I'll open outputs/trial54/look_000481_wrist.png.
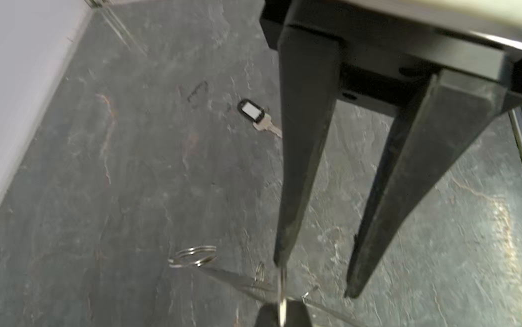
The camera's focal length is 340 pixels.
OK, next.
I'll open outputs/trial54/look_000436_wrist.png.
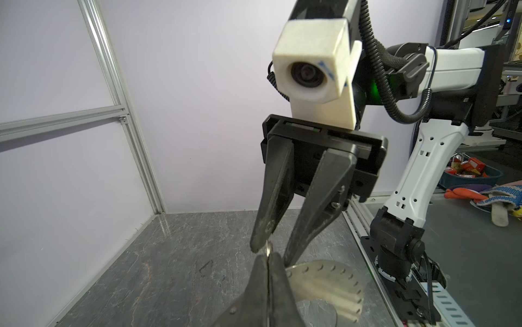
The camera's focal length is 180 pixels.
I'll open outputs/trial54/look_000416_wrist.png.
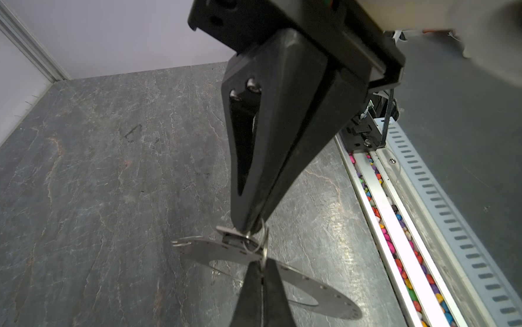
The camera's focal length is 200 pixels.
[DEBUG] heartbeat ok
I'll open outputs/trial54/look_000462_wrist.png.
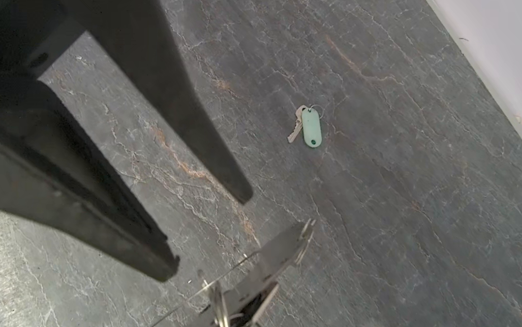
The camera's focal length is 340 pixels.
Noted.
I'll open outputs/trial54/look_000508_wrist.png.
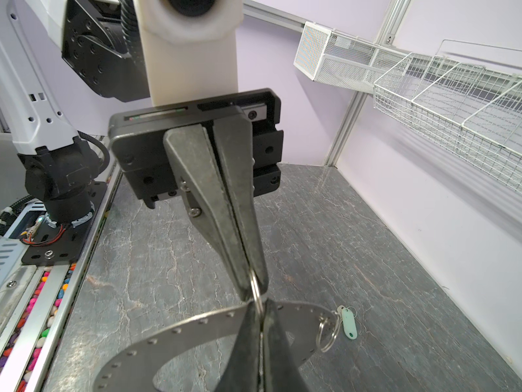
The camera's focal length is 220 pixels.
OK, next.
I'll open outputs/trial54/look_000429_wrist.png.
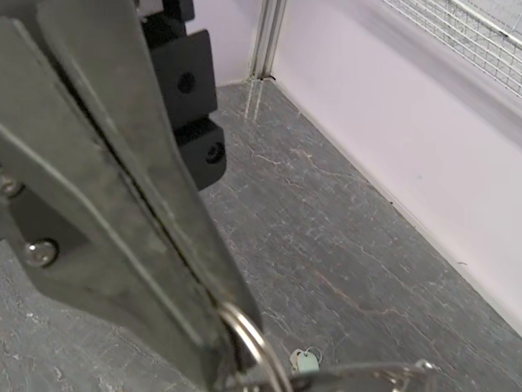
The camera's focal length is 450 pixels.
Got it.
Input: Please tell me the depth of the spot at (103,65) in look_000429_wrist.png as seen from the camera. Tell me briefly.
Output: 9.1 cm, roughly.
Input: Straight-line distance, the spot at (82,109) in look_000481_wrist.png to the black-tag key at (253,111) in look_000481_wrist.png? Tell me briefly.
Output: 31.6 cm
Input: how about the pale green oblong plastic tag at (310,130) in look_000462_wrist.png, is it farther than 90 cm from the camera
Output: no
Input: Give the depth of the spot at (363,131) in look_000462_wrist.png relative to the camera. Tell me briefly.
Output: Depth: 45.4 cm.
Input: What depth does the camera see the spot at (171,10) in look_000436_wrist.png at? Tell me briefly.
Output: The spot at (171,10) in look_000436_wrist.png sits about 55.1 cm away.
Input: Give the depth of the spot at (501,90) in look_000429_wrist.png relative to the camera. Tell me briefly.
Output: Close to 57.6 cm.
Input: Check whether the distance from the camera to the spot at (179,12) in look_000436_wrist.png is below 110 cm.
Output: yes
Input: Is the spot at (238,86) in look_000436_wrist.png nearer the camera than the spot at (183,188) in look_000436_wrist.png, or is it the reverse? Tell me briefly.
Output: The spot at (238,86) in look_000436_wrist.png is the nearer one.
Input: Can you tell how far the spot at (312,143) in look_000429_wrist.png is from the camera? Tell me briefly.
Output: 77.2 cm or so.
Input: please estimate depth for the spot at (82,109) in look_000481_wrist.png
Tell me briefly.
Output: About 58.7 cm from the camera.
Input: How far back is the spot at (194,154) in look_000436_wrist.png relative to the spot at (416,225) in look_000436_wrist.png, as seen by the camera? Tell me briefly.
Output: My estimate is 36.3 cm.
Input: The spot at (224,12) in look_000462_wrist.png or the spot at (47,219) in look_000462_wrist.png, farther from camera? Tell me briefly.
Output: It would be the spot at (224,12) in look_000462_wrist.png.
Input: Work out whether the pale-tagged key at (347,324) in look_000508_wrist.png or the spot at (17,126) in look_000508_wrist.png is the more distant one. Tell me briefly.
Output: Farther: the pale-tagged key at (347,324) in look_000508_wrist.png
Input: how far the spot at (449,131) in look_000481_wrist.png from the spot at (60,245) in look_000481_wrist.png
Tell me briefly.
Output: Around 51.6 cm, point to point.
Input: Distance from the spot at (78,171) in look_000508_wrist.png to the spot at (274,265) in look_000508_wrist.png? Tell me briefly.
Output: It comes to 38.1 cm.
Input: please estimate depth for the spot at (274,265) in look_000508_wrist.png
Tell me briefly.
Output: Maybe 44.8 cm.
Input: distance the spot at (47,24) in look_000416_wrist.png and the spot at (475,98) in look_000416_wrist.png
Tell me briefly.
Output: About 103.9 cm apart.
